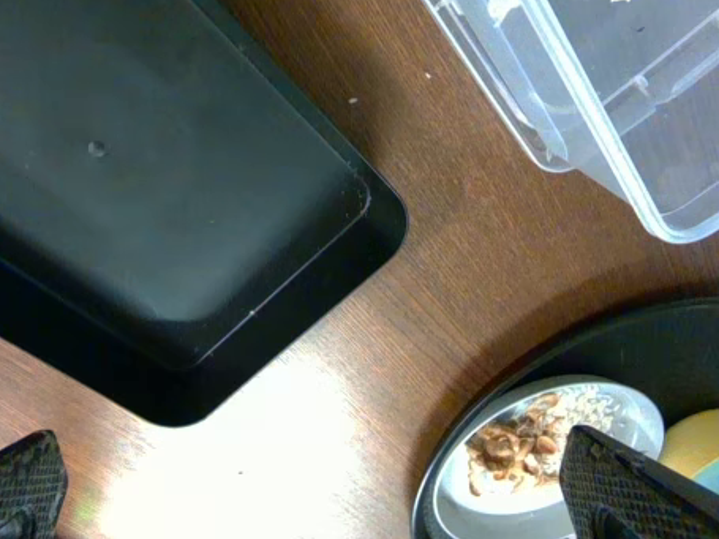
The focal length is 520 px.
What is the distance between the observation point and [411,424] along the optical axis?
1.264ft

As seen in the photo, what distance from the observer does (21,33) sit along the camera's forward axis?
220mm

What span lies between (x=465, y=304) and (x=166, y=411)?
199mm

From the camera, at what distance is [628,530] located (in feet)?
0.27

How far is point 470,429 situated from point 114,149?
291 mm

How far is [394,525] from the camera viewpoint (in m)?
0.44

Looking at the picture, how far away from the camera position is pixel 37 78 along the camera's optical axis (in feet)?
0.75

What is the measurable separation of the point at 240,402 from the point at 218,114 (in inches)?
7.49

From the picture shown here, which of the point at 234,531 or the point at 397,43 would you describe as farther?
the point at 234,531

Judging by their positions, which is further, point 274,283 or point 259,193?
point 274,283

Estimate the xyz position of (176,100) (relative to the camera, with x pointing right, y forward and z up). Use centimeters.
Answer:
(-9.1, 24.7, 8.3)

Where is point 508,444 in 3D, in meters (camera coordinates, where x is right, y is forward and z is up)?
(0.110, 0.391, -0.131)

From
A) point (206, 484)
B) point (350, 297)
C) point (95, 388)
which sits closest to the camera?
point (95, 388)

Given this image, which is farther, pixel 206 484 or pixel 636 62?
pixel 206 484

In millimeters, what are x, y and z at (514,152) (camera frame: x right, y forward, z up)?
(87, 299, 66)

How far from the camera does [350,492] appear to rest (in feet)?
1.34

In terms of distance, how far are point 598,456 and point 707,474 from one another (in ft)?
1.33

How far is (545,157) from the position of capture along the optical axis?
30.3 centimetres

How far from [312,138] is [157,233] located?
0.327 ft

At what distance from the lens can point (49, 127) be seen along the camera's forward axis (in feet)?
0.79

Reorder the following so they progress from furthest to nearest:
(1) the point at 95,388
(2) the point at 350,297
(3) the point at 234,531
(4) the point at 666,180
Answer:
(3) the point at 234,531 → (2) the point at 350,297 → (1) the point at 95,388 → (4) the point at 666,180

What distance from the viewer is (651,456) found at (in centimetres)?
42.0

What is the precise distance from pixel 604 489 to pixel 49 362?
0.27 m
